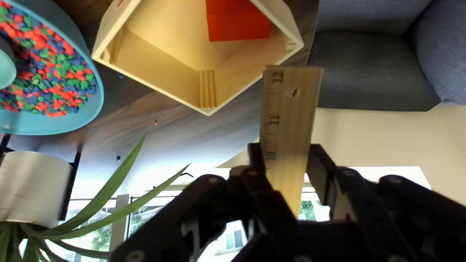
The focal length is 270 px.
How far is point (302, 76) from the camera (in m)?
0.142
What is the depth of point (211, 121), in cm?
43.1
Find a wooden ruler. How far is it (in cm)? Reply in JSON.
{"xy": [292, 83], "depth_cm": 14.3}
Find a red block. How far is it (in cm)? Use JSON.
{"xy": [238, 22], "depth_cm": 25.1}
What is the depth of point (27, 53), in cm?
24.9
